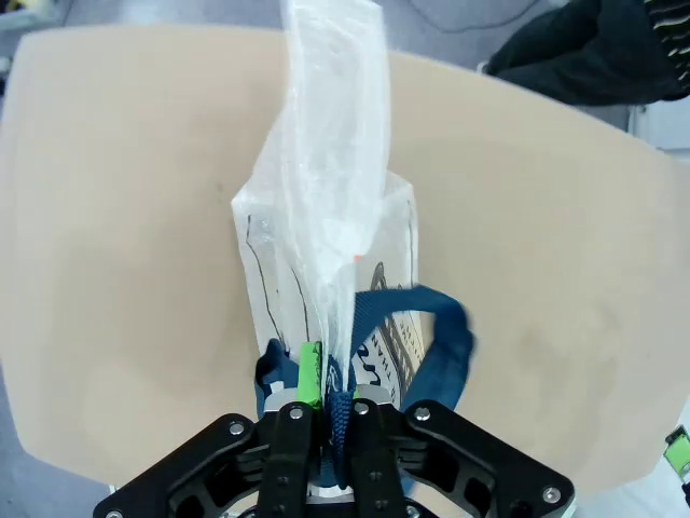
Less than 3.2 cm from the camera: is that where the spot at pixel [133, 500] is? Reply YES or NO.
Answer:
NO
distance camera the spot at pixel [566, 455]
Answer:
It's roughly 50.5 cm from the lens.
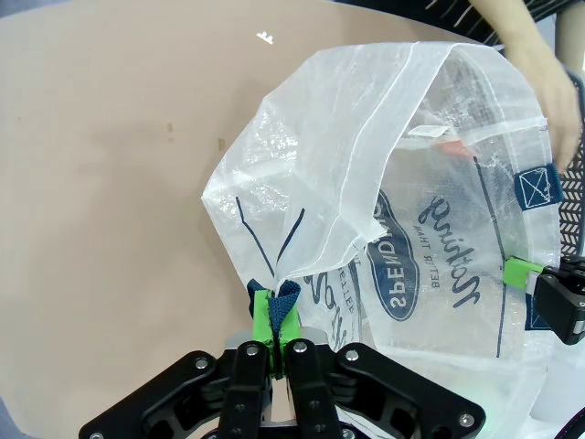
Less than 69 cm from the camera: is that where the spot at pixel [86, 259] is? Reply YES or NO.
Answer:
YES
distance camera the spot at pixel [203, 392]
Answer:
It's roughly 9.6 cm from the lens.
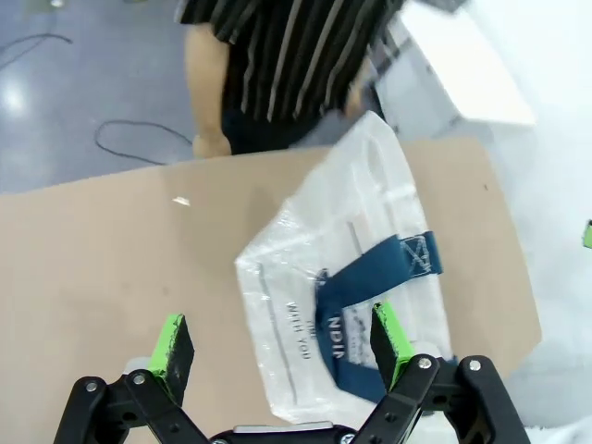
Less than 40 cm from the camera: is that where the spot at pixel [578, 148] is? Reply YES or NO.
Answer:
NO
distance camera the spot at pixel [481, 373]
Answer:
It's roughly 9.0 cm from the lens.
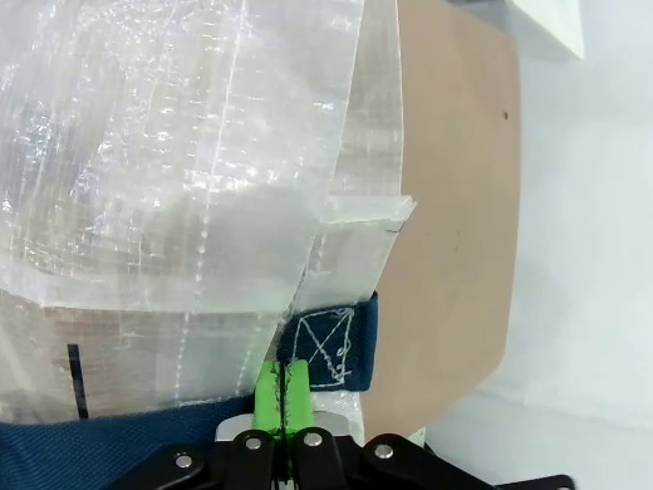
Less than 200 cm from the camera: is that where the spot at pixel [543, 456] is? Reply YES or NO.
Answer:
YES
distance camera the spot at pixel [631, 299]
Answer:
It's roughly 106.1 cm from the lens.
